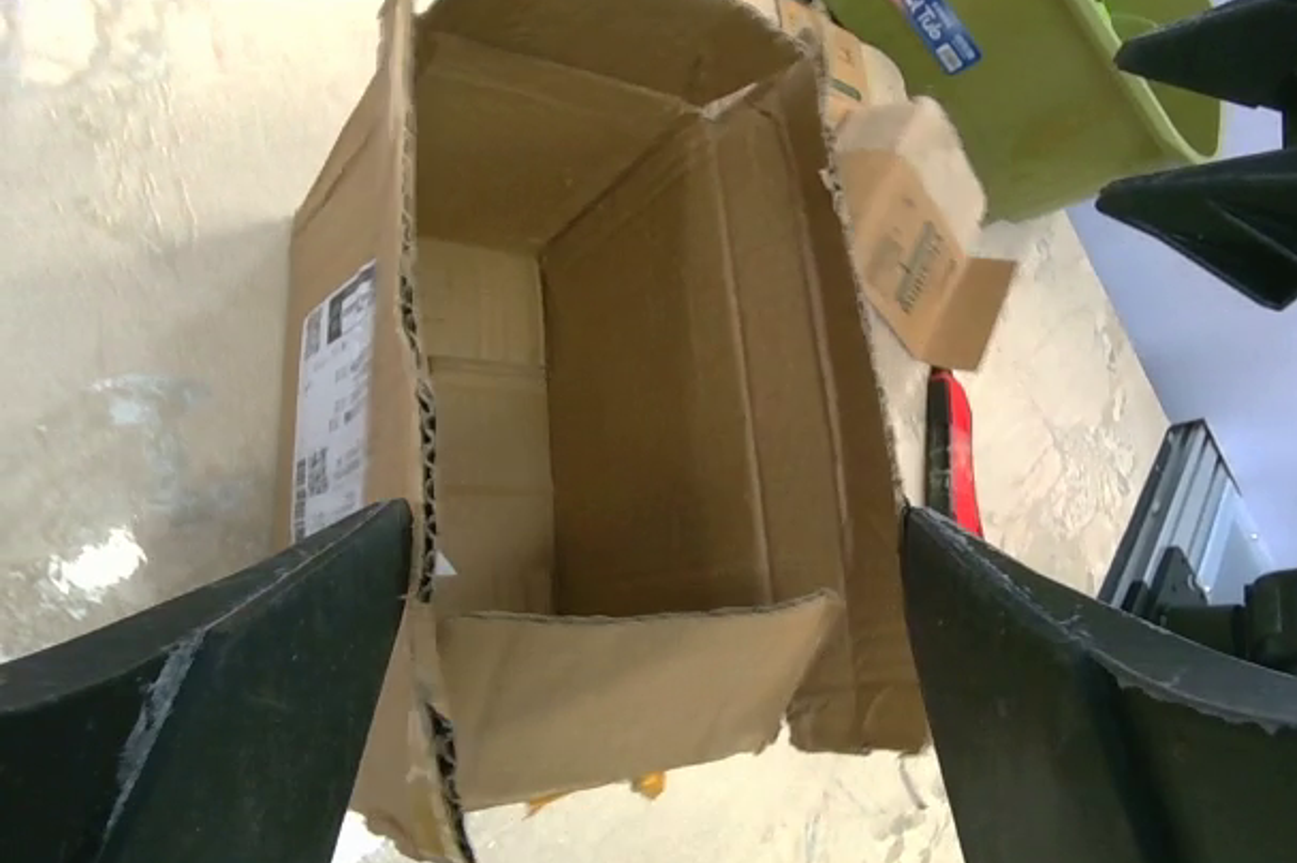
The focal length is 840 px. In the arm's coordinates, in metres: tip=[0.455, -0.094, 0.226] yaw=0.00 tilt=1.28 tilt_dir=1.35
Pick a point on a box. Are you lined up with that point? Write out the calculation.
Box: pixel (577, 319)
Spot straight below the gripper: (336, 617)
Offset right in the image ≈ 0.071 m
Offset up in the image ≈ 0.125 m
Image right, in the arm's axes = (cos(yaw), sin(yaw)) = (cos(0.00), sin(0.00)) = (1.000, 0.000)
Image up, in the arm's axes = (-sin(yaw), cos(yaw)) = (0.000, 1.000)
Move = offset right * image right + offset up * image up = 0.071 * (1.000, 0.000) + 0.125 * (0.000, 1.000) = (0.071, 0.125) m
New position = tip + move = (0.455, -0.094) + (0.071, 0.125) = (0.526, 0.031) m
Distance to move = sqrt(0.071^2 + 0.125^2) = 0.144 m
Lined up (within 0.02 m)? 0.144 >= 0.02, so no
